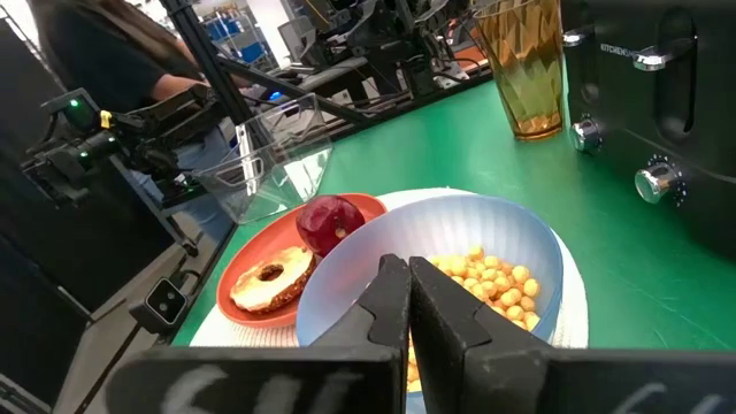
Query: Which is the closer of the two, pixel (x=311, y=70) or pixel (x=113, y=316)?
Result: Should be pixel (x=311, y=70).
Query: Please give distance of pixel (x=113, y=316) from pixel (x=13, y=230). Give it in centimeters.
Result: Straight line: 73.7cm.
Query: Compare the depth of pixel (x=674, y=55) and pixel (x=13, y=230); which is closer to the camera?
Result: Pixel (x=674, y=55).
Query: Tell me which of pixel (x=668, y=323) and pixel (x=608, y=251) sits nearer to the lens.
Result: That would be pixel (x=668, y=323).
